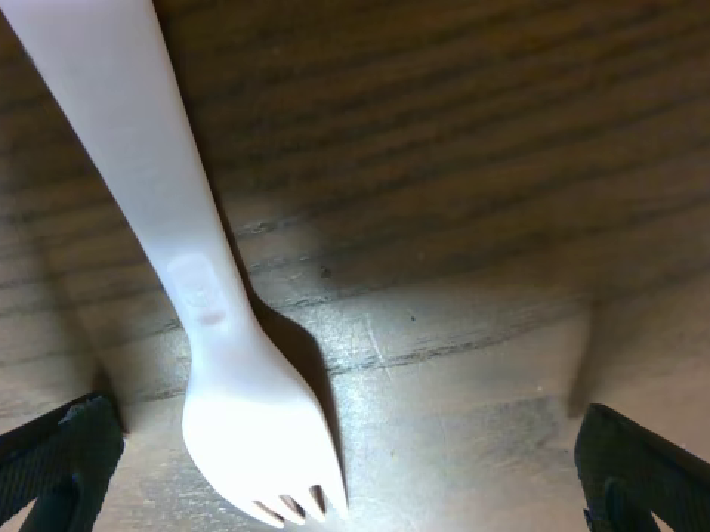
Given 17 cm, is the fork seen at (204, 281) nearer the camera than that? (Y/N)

Y

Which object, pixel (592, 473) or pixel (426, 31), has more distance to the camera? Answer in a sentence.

Looking at pixel (592, 473) and pixel (426, 31), the one further back is pixel (592, 473).

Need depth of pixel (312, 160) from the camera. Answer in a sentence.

Pixel (312, 160) has a depth from the camera of 7.5 cm.

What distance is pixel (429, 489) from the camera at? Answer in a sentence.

In this image, the depth of pixel (429, 489) is roughly 11.1 cm.

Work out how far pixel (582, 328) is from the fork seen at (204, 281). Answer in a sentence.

The real-world distance between pixel (582, 328) and the fork seen at (204, 281) is approximately 7.0 cm.

